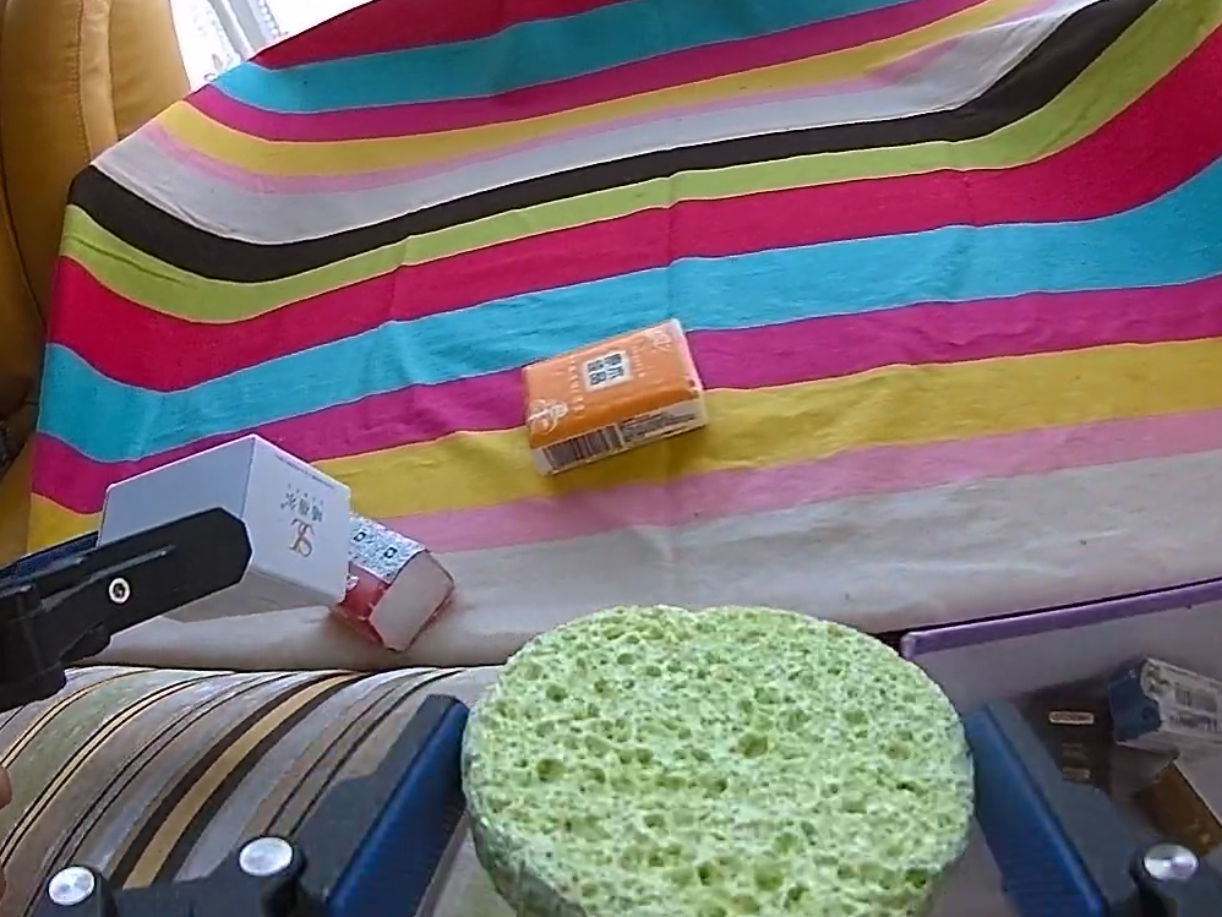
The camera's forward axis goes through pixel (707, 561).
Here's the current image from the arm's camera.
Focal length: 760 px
Give the 3D coordinates of the orange pack relative to the camera origin, in metres, with the axis convention x right, y down, z forward.

[-0.037, -0.046, 0.307]

Tell me the coordinates of the round green sponge in the camera's frame of reference, where the axes are x right, y down, z forward, in metres.

[0.000, 0.041, 0.097]

